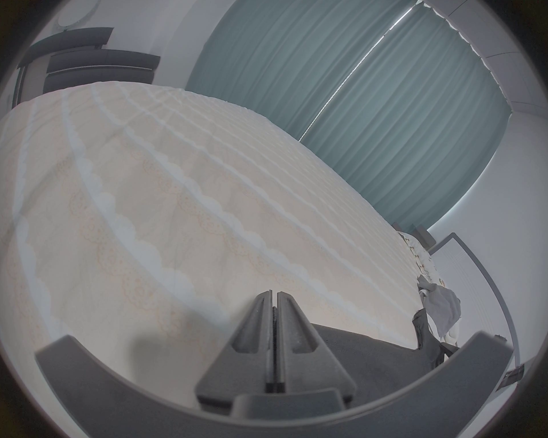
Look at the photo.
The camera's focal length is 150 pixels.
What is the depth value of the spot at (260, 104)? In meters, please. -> 1.265m
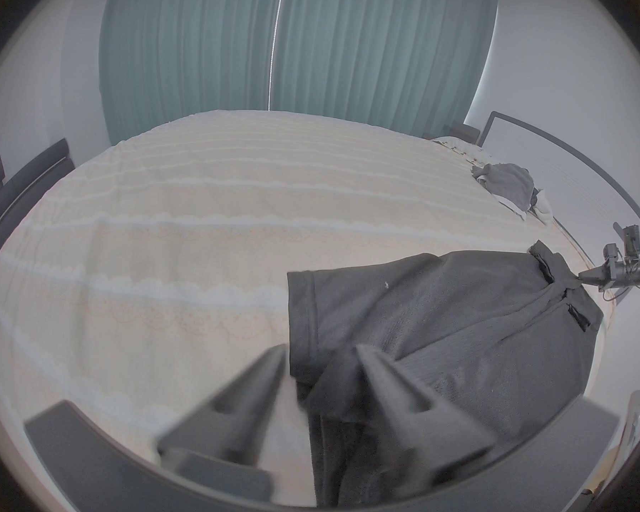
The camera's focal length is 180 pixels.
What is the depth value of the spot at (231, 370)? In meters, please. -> 0.081m
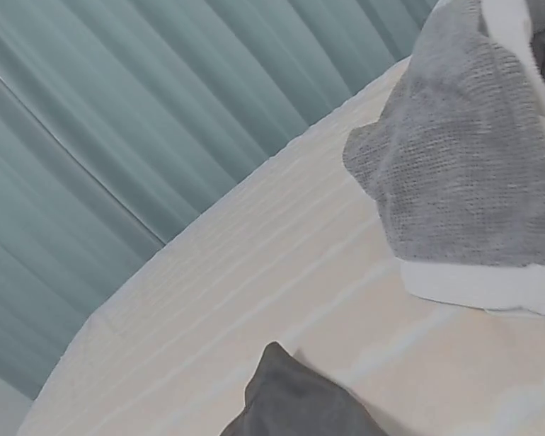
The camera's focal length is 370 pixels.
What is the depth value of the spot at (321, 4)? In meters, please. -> 1.296m
